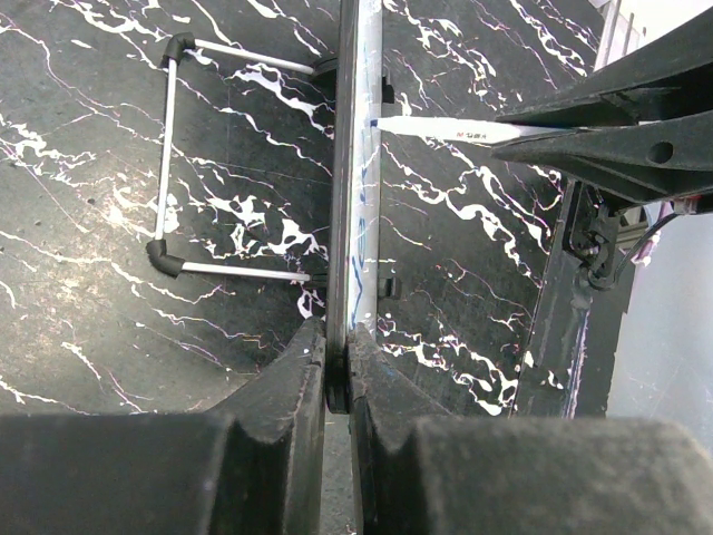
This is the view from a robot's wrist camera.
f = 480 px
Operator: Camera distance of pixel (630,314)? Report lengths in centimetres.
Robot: Around 52.9 cm.
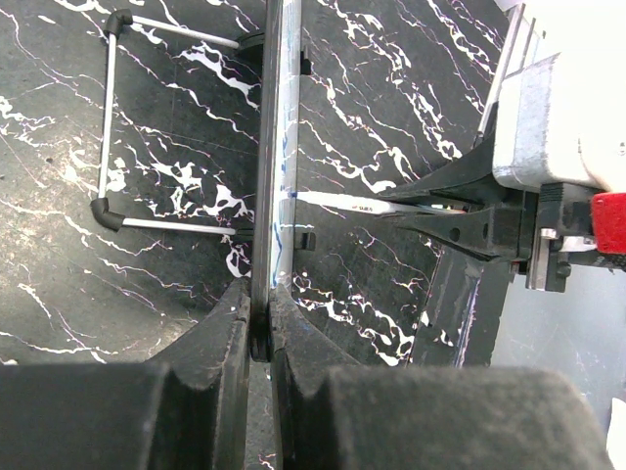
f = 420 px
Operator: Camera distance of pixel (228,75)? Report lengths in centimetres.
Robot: Around 34.7 cm.
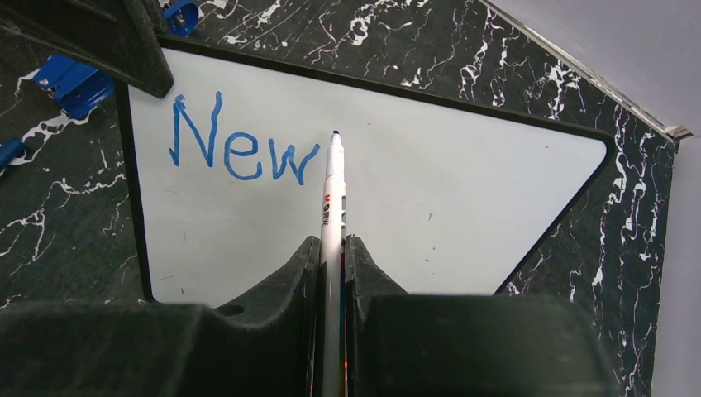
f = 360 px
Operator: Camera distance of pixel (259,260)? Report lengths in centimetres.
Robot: Around 26.0 cm.
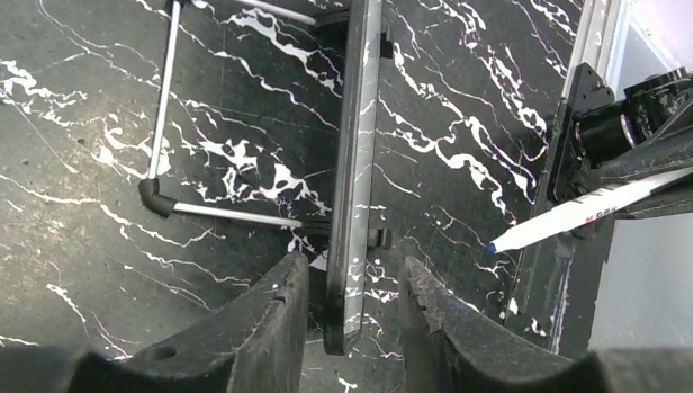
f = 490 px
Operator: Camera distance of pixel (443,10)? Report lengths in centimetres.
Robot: Around 47.0 cm.
